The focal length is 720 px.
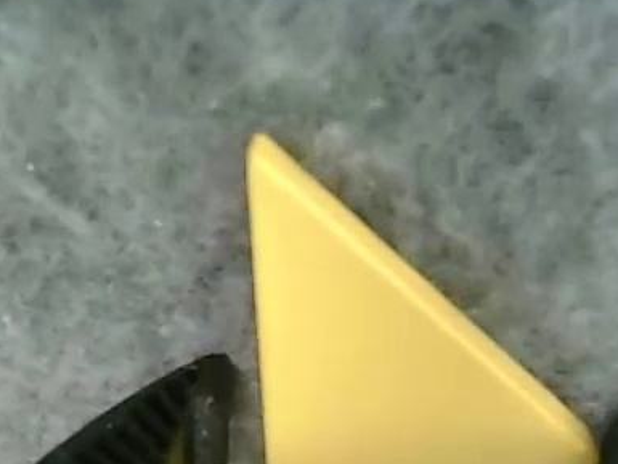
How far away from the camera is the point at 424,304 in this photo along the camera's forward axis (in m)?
0.10

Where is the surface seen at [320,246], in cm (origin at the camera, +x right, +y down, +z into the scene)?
(0.2, 0.2, 9.8)

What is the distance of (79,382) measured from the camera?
0.12 meters

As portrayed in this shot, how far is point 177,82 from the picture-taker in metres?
0.09

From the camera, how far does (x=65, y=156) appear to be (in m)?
0.10

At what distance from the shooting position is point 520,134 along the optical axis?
95 millimetres

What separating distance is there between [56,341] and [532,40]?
81mm

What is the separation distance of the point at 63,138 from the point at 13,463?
6.2 cm

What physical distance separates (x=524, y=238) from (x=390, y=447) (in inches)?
1.49

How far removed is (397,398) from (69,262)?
0.05 metres

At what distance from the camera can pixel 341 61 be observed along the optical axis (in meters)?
0.09

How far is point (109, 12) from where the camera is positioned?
90 millimetres

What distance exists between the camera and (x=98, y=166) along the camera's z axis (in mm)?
99

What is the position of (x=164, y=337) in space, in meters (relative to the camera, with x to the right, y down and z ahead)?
(-0.022, 0.016, 0.111)

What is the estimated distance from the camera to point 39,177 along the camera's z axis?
0.10 meters

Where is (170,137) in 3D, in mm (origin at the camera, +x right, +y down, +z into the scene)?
(-19, -13, 97)

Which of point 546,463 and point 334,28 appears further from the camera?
point 546,463

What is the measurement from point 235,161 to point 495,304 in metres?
0.04

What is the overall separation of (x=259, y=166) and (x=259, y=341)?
0.03m
